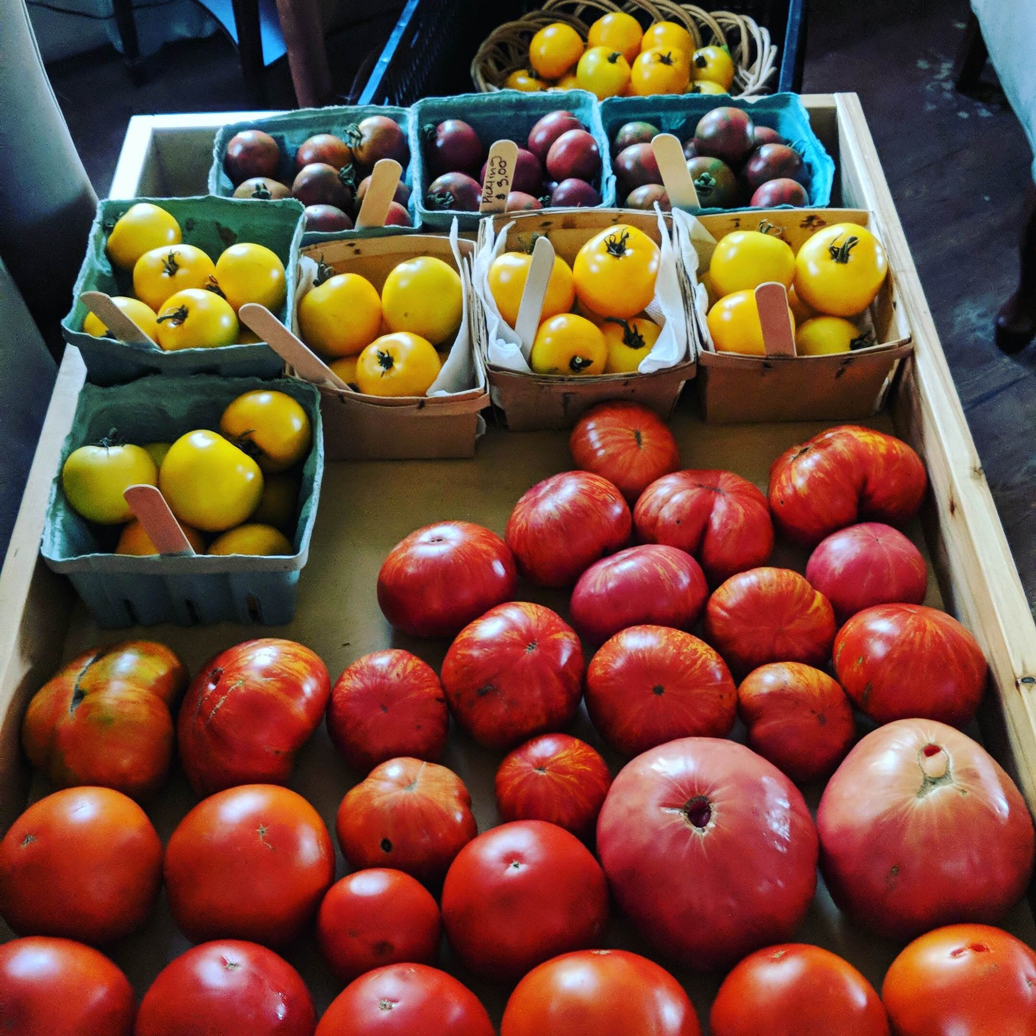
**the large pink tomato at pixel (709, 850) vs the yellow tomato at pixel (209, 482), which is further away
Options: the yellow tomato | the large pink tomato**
the yellow tomato

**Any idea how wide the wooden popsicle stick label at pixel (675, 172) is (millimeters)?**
14 mm.

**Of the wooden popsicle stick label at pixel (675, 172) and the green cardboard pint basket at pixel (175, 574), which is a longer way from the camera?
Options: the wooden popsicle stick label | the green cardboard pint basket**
the wooden popsicle stick label

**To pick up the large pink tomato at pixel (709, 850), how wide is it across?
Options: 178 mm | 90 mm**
90 mm

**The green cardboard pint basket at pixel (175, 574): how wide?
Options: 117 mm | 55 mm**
117 mm

